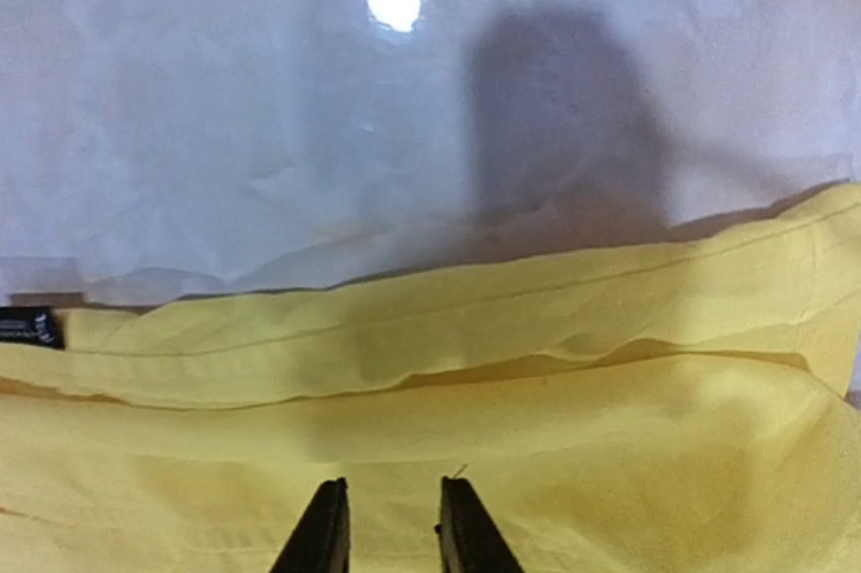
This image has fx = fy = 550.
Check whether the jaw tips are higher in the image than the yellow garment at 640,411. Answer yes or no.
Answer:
no
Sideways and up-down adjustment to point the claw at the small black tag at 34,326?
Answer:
0.10 metres to the left, 0.00 metres up
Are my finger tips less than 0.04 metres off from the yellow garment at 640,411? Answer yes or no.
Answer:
no
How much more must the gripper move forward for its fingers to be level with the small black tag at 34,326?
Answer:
approx. 0.05 metres
